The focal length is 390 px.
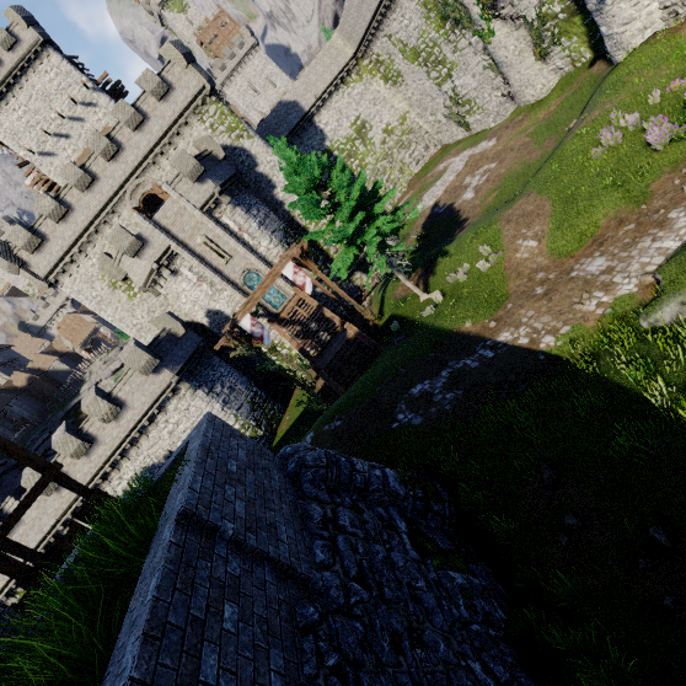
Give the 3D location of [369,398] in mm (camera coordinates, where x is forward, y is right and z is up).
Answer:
(15822, 1068, -2229)

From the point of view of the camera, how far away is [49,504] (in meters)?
26.2

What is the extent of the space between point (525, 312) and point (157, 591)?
14225 mm

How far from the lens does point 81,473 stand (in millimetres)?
26345

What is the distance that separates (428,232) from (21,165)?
1525 inches

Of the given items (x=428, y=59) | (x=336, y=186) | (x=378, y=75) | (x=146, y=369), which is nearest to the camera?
(x=336, y=186)

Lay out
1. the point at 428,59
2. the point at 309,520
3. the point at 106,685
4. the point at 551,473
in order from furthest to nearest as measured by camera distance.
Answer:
the point at 428,59, the point at 551,473, the point at 309,520, the point at 106,685

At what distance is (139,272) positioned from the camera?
97.4ft

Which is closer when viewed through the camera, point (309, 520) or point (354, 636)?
point (354, 636)

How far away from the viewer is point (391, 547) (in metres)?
7.18

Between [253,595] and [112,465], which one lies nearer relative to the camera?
[253,595]

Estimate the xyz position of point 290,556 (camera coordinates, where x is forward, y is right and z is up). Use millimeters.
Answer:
(5499, -722, -2950)

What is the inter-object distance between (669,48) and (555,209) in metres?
9.35

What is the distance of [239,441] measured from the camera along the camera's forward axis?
7.71m

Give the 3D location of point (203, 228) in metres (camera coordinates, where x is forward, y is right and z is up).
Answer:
(29.49, -10.46, 8.66)

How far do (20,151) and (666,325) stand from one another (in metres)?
51.2

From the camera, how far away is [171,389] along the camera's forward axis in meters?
26.8

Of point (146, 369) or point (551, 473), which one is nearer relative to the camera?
point (551, 473)

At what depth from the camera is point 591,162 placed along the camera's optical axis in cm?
1652

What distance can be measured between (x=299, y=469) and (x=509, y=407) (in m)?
6.35

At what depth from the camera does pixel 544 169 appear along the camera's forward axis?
20.1 m

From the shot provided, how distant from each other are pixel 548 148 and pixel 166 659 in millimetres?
28380

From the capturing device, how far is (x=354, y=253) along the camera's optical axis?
21.4 meters
